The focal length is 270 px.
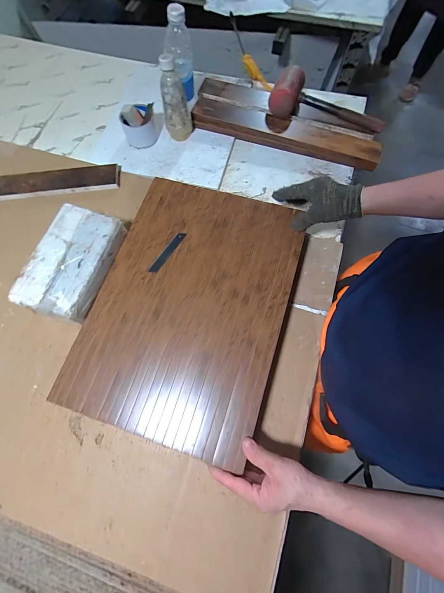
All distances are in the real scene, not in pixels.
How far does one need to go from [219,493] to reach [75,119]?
922mm

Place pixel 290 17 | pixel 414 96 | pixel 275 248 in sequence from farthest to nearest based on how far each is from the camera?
pixel 414 96
pixel 290 17
pixel 275 248

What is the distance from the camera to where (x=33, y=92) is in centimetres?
74.8

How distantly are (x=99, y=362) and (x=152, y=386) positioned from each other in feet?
0.321

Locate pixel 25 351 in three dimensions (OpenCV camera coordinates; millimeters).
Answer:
(-378, 106, 517)

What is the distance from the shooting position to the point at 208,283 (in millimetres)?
478

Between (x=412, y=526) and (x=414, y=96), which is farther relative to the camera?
(x=414, y=96)

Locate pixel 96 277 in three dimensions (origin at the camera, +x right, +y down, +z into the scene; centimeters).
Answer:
(-21.8, -3.3, 46.6)

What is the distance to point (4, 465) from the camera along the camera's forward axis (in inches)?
17.78

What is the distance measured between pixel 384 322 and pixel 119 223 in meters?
0.468

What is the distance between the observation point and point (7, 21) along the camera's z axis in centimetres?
96.0

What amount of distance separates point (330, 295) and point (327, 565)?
1.138 m

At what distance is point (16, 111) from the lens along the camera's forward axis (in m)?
0.739

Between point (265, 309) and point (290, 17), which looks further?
point (290, 17)

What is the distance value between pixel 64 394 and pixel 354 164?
75.5 centimetres

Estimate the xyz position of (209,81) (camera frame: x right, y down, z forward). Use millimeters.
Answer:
(-33, -570, 710)

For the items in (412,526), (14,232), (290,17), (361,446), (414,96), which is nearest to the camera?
(412,526)

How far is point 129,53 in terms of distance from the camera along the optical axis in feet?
3.681

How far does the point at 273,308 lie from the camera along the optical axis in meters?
0.460

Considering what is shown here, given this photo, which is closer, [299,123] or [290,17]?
[299,123]

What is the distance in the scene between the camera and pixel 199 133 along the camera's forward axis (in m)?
0.675

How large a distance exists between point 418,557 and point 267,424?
0.224 m

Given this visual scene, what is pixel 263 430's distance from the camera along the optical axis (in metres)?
0.452
